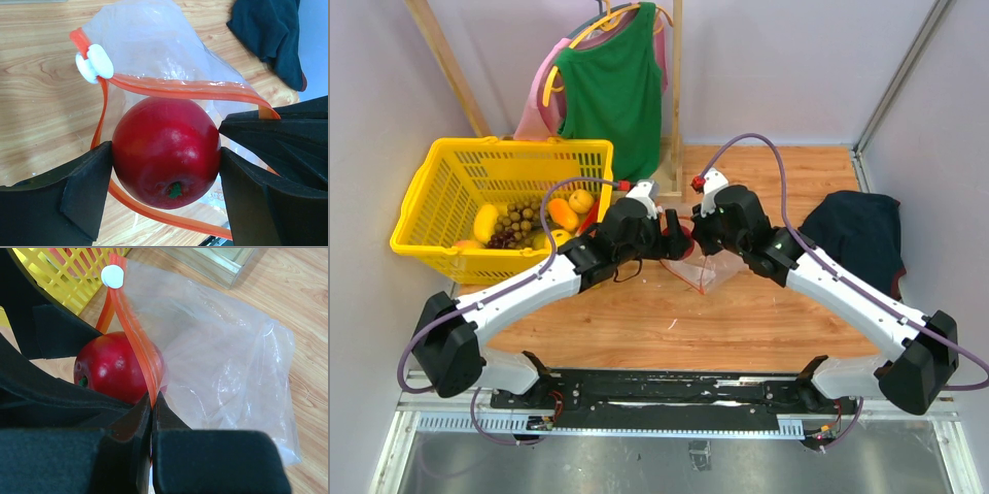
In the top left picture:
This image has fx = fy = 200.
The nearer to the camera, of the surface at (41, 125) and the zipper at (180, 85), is the zipper at (180, 85).
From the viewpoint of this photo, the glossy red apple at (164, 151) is 11 cm away.
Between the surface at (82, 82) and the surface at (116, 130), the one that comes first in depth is the surface at (116, 130).
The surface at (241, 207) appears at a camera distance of 10 cm.
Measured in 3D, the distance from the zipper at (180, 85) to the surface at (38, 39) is 26 cm.
